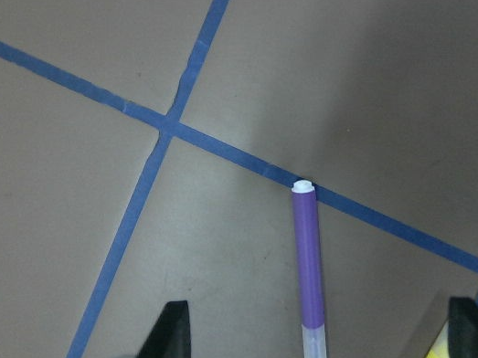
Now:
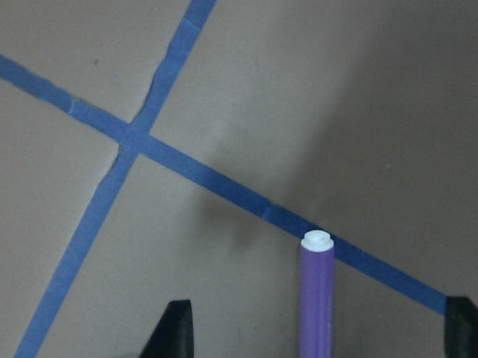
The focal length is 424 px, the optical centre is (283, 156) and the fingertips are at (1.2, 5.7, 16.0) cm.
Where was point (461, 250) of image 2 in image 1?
[407, 188]
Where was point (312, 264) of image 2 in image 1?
[300, 203]
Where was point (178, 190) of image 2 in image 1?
[202, 160]
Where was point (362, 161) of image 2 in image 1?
[330, 128]
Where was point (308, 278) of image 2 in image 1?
[298, 214]
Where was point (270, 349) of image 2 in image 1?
[276, 273]
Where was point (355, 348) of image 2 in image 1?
[339, 266]
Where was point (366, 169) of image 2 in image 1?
[333, 134]
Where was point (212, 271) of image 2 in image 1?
[231, 217]
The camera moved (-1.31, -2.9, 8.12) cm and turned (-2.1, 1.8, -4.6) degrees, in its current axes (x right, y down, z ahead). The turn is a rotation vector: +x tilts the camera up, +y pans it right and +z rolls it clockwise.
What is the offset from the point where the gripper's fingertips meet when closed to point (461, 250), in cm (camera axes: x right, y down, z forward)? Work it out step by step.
Same point in image 1: (407, 188)
Lens distortion: small
Without the rotation = (407, 188) rotated by (2.1, -1.8, 4.6) degrees = (390, 181)
Disparity in x = 390 - 461 = -71 px
Pixels from centre = 390 - 283 = 107 px
Depth = (focal length * move right - pixels from centre * move ahead) / disparity = (424 * (-1.31) - 107 * 8.12) / (-71) = (-555.44 - 868.84) / (-71) = -1424.28 / (-71) = 20.1 cm
Right of the camera = (x - centre x) * depth / focal length = (461 - 283) * 20.1 / 424 = 8.4 cm
Down from the camera = (y - centre y) * depth / focal length = (250 - 156) * 20.1 / 424 = 4.5 cm
Offset = (right, down, depth) - fingertips = (8.4, 4.5, 20.1) - (1.2, 5.7, 16.0) = (7.2, -1.2, 4.1) cm
Between the fingers? no
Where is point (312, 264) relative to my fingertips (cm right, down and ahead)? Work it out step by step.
Same point in image 1: (300, 203)
Lens distortion: small
Without the rotation = (300, 203) rotated by (2.1, -1.8, 4.6) degrees = (283, 188)
Disparity in y = 188 - 264 = -76 px
Pixels from centre = 188 - 156 = 32 px
Depth = (focal length * move down - pixels from centre * move ahead) / disparity = (424 * (-2.9) - 32 * 8.12) / (-76) = (-1229.6 - 259.84) / (-76) = -1489.44 / (-76) = 19.6 cm
Right of the camera = (x - centre x) * depth / focal length = (312 - 283) * 19.6 / 424 = 1.3 cm
Down from the camera = (y - centre y) * depth / focal length = (264 - 156) * 19.6 / 424 = 5.0 cm
Offset = (right, down, depth) - fingertips = (1.3, 5.0, 19.6) - (1.2, 5.7, 16.0) = (0.1, -0.7, 3.6) cm
Between the fingers? no
